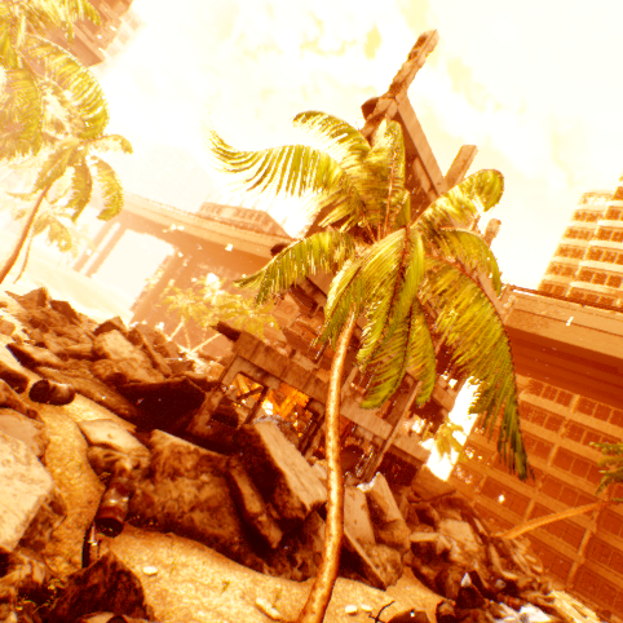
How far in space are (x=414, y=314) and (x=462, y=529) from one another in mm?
15024

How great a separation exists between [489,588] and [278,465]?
9833 mm

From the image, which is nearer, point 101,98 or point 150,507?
point 150,507

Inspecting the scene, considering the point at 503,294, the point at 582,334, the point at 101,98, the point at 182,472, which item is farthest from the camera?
the point at 582,334

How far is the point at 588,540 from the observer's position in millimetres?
39905

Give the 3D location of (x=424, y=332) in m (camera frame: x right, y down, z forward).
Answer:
(2.09, 0.39, 7.51)

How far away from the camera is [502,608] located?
1148 centimetres

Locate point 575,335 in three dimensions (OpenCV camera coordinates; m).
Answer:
(18.99, 1.70, 28.88)

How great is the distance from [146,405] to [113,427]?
3.71 m

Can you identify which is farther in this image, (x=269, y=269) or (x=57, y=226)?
(x=57, y=226)

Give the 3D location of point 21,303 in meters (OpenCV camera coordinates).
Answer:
(-14.79, -0.44, 21.80)

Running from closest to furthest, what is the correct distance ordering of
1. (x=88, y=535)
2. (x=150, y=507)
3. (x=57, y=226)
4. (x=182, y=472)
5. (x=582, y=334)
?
(x=88, y=535), (x=150, y=507), (x=182, y=472), (x=582, y=334), (x=57, y=226)

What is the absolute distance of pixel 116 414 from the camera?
12738 mm

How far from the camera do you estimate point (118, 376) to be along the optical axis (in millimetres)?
14059

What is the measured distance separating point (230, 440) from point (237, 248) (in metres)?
48.7

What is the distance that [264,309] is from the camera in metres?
53.3

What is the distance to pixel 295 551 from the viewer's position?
9526 millimetres

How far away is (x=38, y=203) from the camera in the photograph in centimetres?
2122

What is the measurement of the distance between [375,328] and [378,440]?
14.1 m

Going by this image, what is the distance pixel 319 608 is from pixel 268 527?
2.46 meters

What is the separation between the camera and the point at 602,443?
20573mm

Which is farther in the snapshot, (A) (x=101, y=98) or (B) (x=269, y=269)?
(A) (x=101, y=98)

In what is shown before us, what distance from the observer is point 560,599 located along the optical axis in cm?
3067
